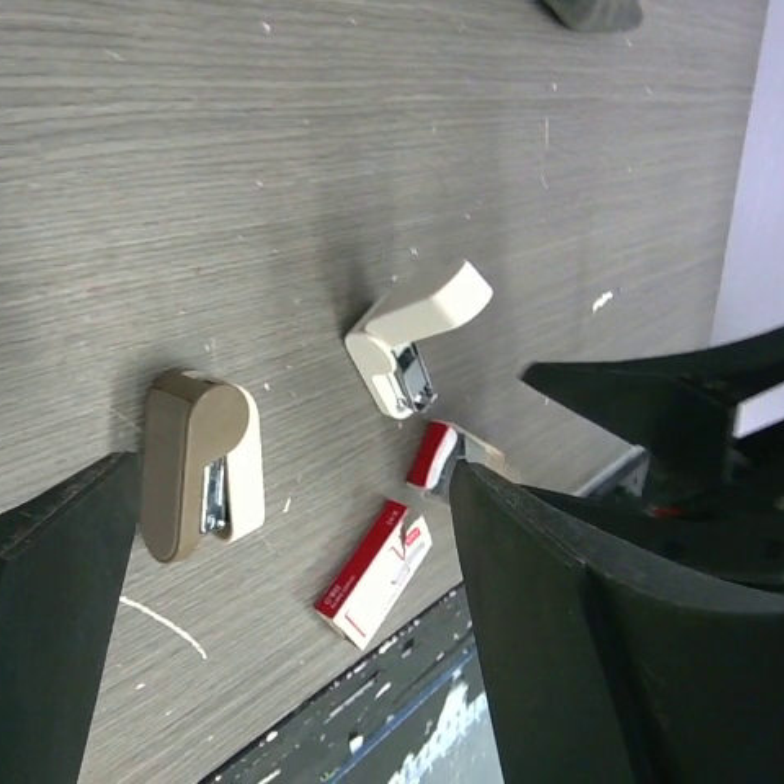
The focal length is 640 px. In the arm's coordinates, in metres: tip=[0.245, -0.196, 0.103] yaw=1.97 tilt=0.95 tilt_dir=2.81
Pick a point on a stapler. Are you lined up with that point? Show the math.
Stapler: pixel (201, 440)
Where the gripper would land, going straight down: (108, 396)
Offset right in the image ≈ 0.018 m
Offset up in the image ≈ -0.013 m
Image right, in the arm's axes = (cos(yaw), sin(yaw)) = (cos(1.97), sin(1.97)) = (-0.389, 0.921)
Image up, in the arm's axes = (-sin(yaw), cos(yaw)) = (-0.921, -0.389)
Move = offset right * image right + offset up * image up = 0.018 * (-0.389, 0.921) + (-0.013) * (-0.921, -0.389) = (0.005, 0.022) m
New position = tip + move = (0.245, -0.196) + (0.005, 0.022) = (0.250, -0.174) m
Distance to move = sqrt(0.005^2 + 0.022^2) = 0.023 m
Lined up (within 0.02 m)? 0.023 >= 0.02, so no
